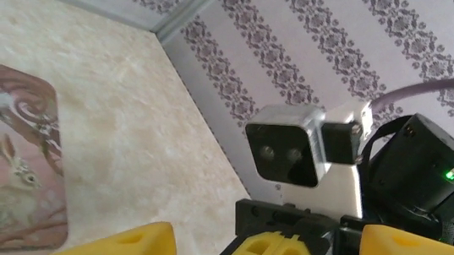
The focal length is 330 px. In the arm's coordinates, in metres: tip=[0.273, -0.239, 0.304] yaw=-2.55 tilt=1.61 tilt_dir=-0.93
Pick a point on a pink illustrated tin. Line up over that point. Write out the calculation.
Pink illustrated tin: pixel (25, 168)
Going straight down, the gripper lands: below the picture
Error right in the picture ~ -0.068 m
Error up in the picture ~ 0.155 m
Picture right, in the arm's axes = (cos(yaw), sin(yaw)) = (cos(-2.55), sin(-2.55)) = (-0.830, -0.558)
Picture up, in the arm's axes = (-sin(yaw), cos(yaw)) = (0.558, -0.830)
Move = error right * picture right + error up * picture up = -0.068 * (-0.830, -0.558) + 0.155 * (0.558, -0.830) = (0.143, -0.091) m
Goal = tip + move = (0.273, -0.239) + (0.143, -0.091) = (0.416, -0.330) m
Distance to move = sqrt(0.143**2 + (-0.091)**2) = 0.169 m
Lined up to begin with (within 0.02 m)? 0.169 >= 0.02, so no
